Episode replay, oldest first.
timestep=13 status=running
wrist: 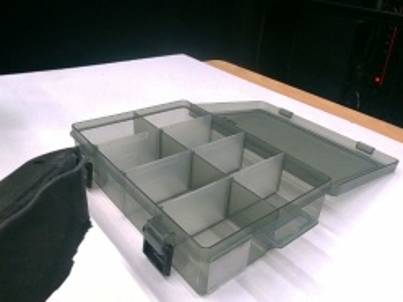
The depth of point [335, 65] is 152.7 cm.
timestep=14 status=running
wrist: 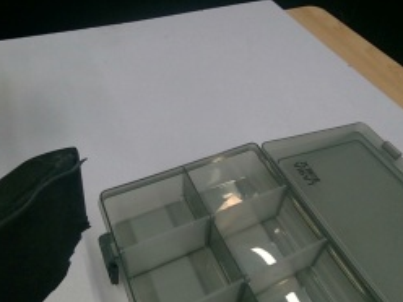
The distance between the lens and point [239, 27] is 50.4 cm.
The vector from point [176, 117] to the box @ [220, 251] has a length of 16.6 cm.
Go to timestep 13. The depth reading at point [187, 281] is 22.8 cm.
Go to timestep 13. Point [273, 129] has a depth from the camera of 42.9 cm.
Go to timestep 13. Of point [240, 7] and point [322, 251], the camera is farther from point [240, 7].
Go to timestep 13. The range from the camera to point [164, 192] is 29.5 cm.
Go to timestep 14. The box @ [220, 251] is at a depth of 24.6 cm.
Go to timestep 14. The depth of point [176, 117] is 36.9 cm.
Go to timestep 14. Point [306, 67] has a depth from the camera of 44.2 cm.
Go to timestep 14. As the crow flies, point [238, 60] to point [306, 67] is 8.8 cm.
